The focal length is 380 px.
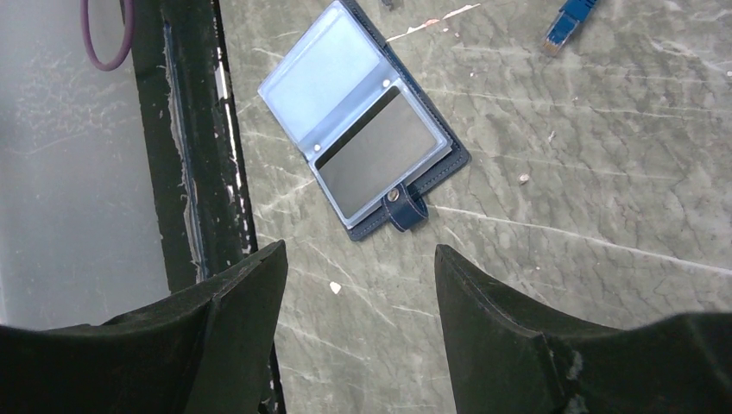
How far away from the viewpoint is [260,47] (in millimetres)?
319

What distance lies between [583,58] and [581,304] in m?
0.144

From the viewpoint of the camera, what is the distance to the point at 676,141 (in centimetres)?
19.8

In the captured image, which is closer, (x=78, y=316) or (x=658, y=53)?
(x=658, y=53)

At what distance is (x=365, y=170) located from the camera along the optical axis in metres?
0.264

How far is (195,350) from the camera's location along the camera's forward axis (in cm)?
7.4

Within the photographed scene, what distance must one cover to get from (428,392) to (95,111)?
458 mm

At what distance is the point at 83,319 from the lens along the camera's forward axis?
454 millimetres

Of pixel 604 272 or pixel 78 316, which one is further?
pixel 78 316

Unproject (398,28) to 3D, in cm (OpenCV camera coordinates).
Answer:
(1.8, -12.5, 26.3)

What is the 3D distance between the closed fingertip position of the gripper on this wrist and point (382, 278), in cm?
13.3

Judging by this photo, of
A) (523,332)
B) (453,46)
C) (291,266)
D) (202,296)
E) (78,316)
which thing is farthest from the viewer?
(78,316)

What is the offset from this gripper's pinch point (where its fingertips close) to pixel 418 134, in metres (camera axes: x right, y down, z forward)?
(0.036, -0.065, 0.097)

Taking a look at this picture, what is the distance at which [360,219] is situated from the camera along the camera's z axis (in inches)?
10.55

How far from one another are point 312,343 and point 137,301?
227 mm

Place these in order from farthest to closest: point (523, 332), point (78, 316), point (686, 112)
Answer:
point (78, 316) → point (686, 112) → point (523, 332)

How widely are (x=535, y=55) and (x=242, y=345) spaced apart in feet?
0.734

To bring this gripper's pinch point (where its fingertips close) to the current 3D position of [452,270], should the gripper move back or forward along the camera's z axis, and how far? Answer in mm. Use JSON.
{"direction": "back", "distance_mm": 37}

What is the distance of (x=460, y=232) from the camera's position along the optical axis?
0.820ft

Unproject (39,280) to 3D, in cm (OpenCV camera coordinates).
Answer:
(-44.8, 10.2, 49.8)

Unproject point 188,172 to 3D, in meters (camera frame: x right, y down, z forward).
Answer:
(-0.178, -0.032, 0.360)

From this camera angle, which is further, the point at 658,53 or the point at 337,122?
the point at 337,122

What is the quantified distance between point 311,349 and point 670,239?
25.8 centimetres

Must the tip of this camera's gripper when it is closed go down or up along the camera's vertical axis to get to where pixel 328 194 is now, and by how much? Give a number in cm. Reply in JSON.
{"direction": "up", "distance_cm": 2.7}

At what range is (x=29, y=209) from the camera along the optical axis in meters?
0.502

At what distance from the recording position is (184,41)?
1.170 feet

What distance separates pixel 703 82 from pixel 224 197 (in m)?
0.347
